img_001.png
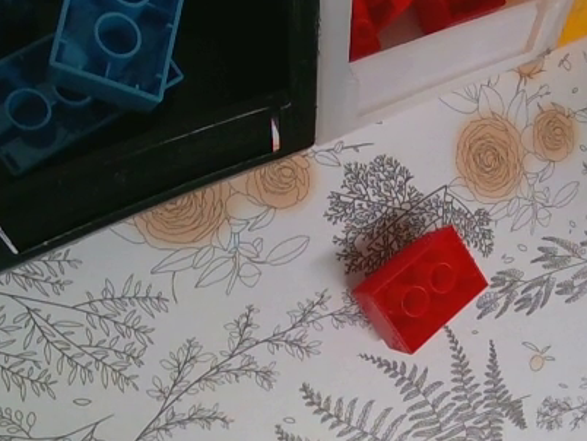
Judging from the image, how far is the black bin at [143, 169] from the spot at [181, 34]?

Measured point to point, the black bin at [143, 169] and the spot at [181, 34] are 0.063 meters apart.

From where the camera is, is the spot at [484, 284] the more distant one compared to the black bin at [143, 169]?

yes

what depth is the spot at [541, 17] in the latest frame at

The image puts the spot at [541, 17] in the latest frame at a depth of 0.230 meters.

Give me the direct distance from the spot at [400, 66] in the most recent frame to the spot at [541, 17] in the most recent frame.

The estimated distance from the spot at [541, 17] in the most recent frame to the spot at [400, 66] in the most recent frame is 0.071 meters.

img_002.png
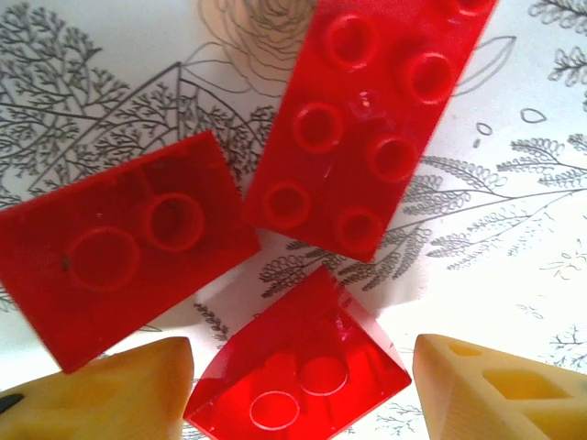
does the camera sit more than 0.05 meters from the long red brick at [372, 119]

yes

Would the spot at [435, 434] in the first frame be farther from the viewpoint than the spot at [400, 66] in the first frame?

yes

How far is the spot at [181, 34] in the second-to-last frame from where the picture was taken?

The camera sees the spot at [181, 34] in the second-to-last frame at a depth of 0.216 meters.

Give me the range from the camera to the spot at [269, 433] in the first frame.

In camera coordinates, the spot at [269, 433] in the first frame has a depth of 0.227 meters.

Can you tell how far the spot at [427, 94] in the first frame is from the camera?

The camera sees the spot at [427, 94] in the first frame at a depth of 0.225 meters.

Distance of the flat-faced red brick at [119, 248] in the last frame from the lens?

Measured from the camera, the flat-faced red brick at [119, 248] in the last frame is 0.072 meters away.

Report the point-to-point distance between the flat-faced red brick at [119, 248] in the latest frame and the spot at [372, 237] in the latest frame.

Between the flat-faced red brick at [119, 248] in the latest frame and the spot at [372, 237] in the latest frame, the distance is 0.053 meters.

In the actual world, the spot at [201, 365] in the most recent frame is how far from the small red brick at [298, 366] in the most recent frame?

The spot at [201, 365] in the most recent frame and the small red brick at [298, 366] in the most recent frame sit about 0.040 meters from each other.

